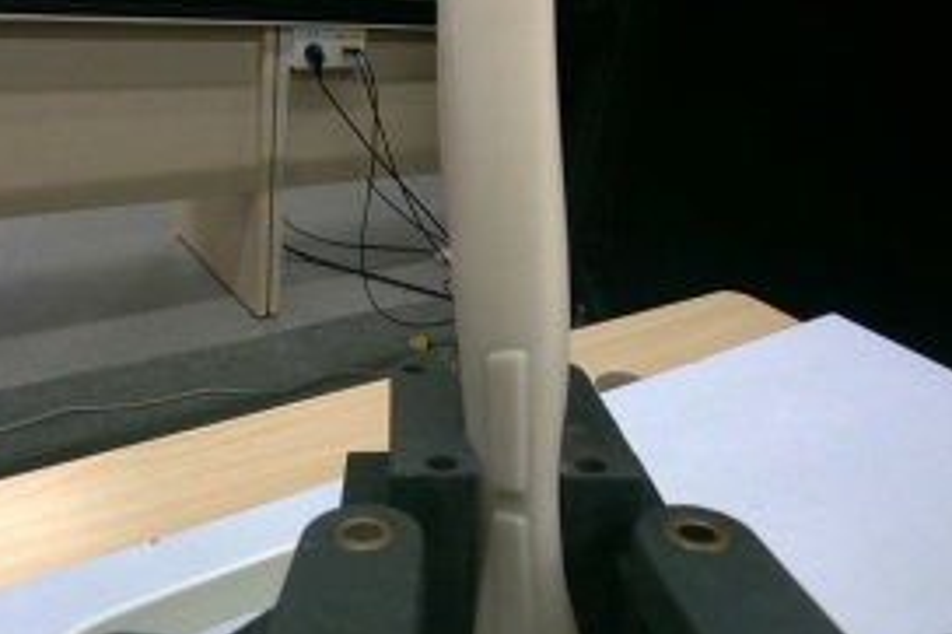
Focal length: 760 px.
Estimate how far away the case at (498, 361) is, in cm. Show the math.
Physical size ≈ 1.1 cm
Edge pixels: (462, 363), (567, 358)
Size in pixels = √((567 - 462)² + (363 - 358)²) = 105 px
Depth = focal length × physical size / size in pixels = 760 × 1.1 / 105 = 8.0 cm
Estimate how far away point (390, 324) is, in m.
1.872
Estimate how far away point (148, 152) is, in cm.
147.2
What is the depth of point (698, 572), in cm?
6.6
